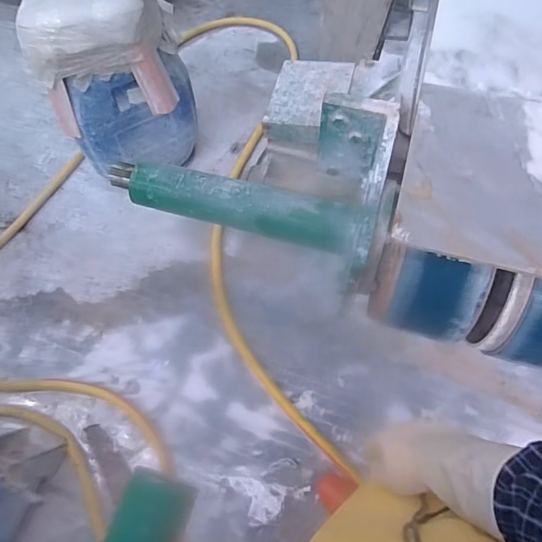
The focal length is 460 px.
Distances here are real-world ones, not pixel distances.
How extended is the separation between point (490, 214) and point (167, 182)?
0.513 m

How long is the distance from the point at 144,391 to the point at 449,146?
1080 mm

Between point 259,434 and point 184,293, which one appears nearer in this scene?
point 259,434

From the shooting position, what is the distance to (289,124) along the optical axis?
3.970 ft

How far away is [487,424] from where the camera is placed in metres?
1.259

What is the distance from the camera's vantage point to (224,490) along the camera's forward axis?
1.193 meters

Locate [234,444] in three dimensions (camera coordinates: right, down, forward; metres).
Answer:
(-0.095, 0.437, 1.226)

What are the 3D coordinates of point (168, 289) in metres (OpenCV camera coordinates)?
(-0.334, 0.057, 1.489)

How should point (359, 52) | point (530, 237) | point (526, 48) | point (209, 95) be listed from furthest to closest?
point (209, 95), point (359, 52), point (526, 48), point (530, 237)

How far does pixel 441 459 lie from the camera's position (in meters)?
0.484

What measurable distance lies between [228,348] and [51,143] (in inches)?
39.67

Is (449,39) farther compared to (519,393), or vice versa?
(519,393)

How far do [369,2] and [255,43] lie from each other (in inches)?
27.15

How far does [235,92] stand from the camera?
1.733 m

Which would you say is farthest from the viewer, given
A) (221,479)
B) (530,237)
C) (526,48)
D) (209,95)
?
(209,95)

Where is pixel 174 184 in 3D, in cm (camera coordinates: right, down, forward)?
(-17.1, -15.4, 79.6)

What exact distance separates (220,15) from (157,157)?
0.895 meters

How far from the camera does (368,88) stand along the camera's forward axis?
119.4 centimetres

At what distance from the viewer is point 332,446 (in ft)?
3.882

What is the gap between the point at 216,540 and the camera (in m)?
1.178

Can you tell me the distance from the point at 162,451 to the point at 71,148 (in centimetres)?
109.4

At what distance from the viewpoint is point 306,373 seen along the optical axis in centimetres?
126.0
